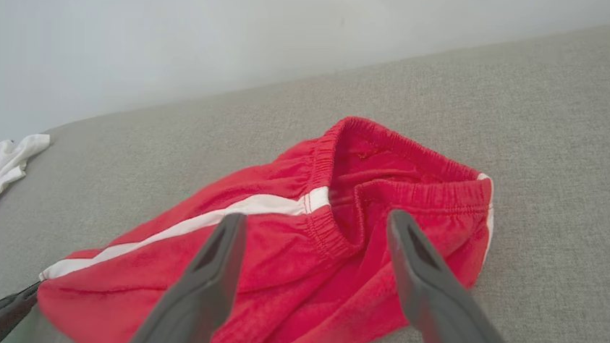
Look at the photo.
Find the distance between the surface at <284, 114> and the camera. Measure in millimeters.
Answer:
392mm.
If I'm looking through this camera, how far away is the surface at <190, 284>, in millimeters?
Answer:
81mm.
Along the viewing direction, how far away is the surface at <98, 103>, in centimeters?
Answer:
77.5cm.
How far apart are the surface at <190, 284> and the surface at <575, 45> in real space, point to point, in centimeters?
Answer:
39.2cm.
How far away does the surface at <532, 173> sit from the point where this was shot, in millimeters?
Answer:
236mm.
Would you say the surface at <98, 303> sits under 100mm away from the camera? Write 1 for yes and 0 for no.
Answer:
0
